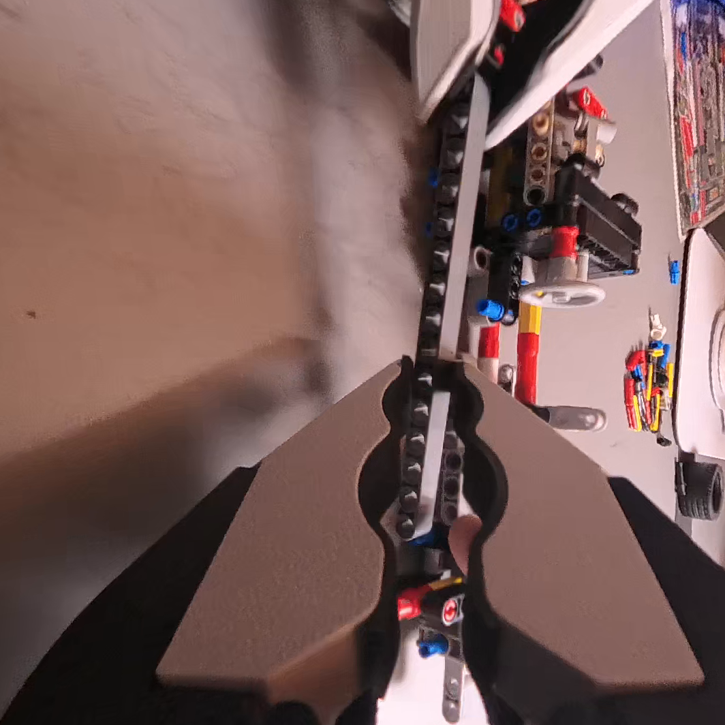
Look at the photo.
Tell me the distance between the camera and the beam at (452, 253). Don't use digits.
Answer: Fourteen centimetres
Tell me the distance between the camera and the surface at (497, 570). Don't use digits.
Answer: Seven centimetres
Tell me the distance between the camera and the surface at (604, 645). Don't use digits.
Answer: Six centimetres
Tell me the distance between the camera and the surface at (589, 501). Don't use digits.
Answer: Eight centimetres
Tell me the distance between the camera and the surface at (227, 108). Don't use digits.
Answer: Fourteen centimetres
